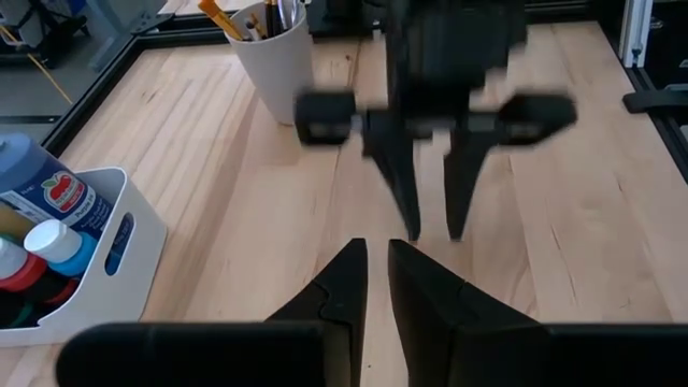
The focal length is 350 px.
What is the current distance between the fingertips and the white cup at (275,58)?
~0.314 meters.

What is the current distance between the fingertips and the big blue bottle at (44,191)?
~0.294 meters.

